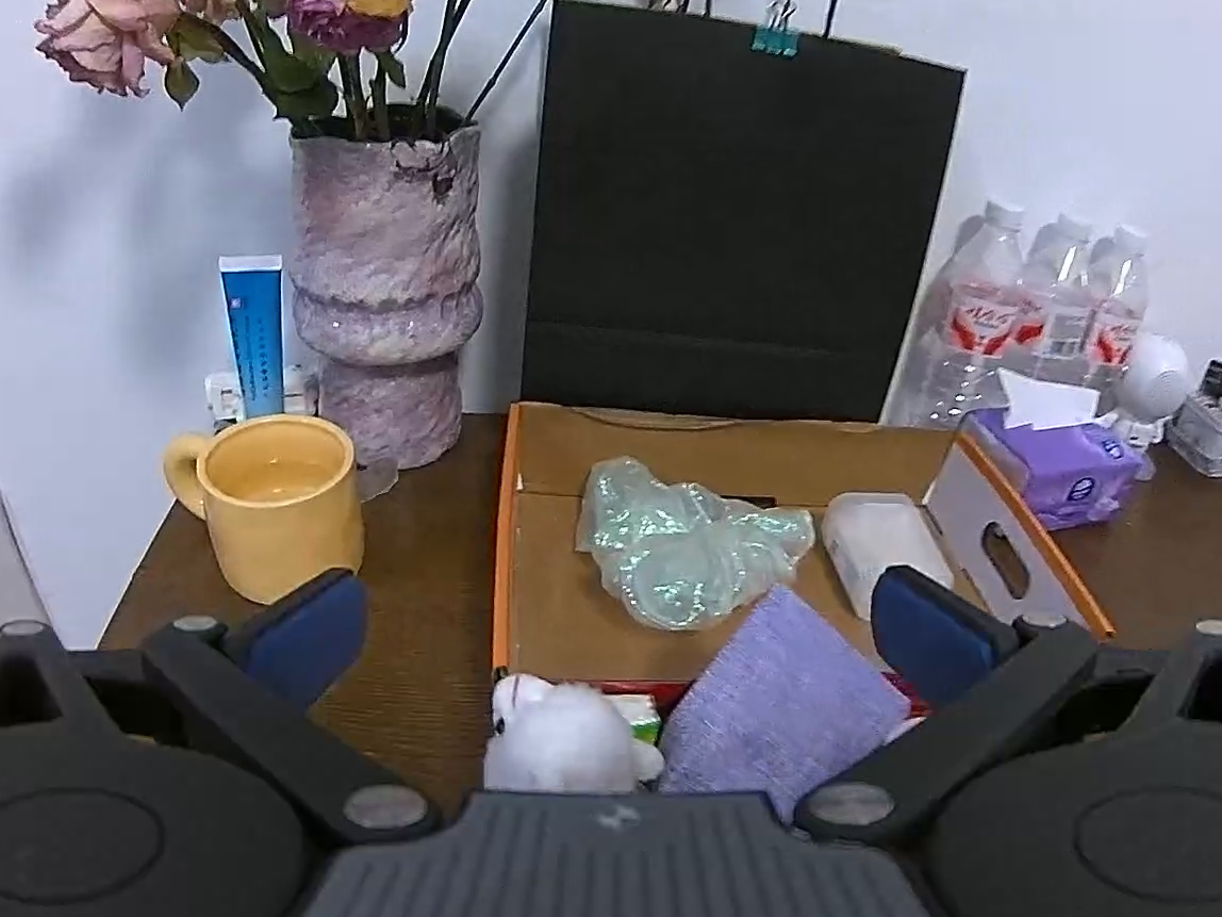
Give me the width of the iridescent plastic bag, please. Tell me briefly.
Answer:
Probably around 5.0 inches.
Guess how far the cardboard box seen at (562, 624) is from the lens. Tell me briefly.
Answer:
Close to 17.5 inches.
Say which is nearer to the lens: the yellow mug seen at (296, 533) or the blue tube. Tell me briefly.
Answer:
The closer one is the yellow mug.
Need the closer of the iridescent plastic bag and the plush alpaca to the camera. Tell me briefly.
Answer:
That would be the plush alpaca.
